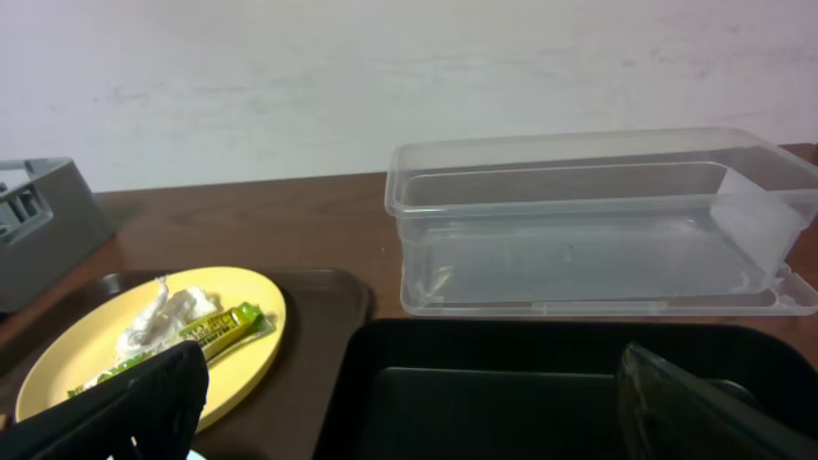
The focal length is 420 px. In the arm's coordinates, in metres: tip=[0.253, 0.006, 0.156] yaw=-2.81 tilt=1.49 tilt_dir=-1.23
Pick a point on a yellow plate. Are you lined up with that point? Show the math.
Yellow plate: pixel (78, 357)
Going straight down, the gripper lands: below the image
Error right in the image ≈ -0.279 m
Error up in the image ≈ 0.164 m
Image right, in the arm's axes = (cos(yaw), sin(yaw)) = (cos(-2.81), sin(-2.81)) = (-0.946, -0.326)
Image up, in the arm's axes = (-sin(yaw), cos(yaw)) = (0.326, -0.946)
Move = error right × image right + error up × image up = -0.279 × (-0.946, -0.326) + 0.164 × (0.326, -0.946) = (0.317, -0.064) m
Target = tip + move = (0.253, 0.006) + (0.317, -0.064) = (0.570, -0.058) m
Length of the move = √(0.317² + (-0.064)²) = 0.323 m
Lined up (within 0.02 m)? 0.323 ≥ 0.02, so no
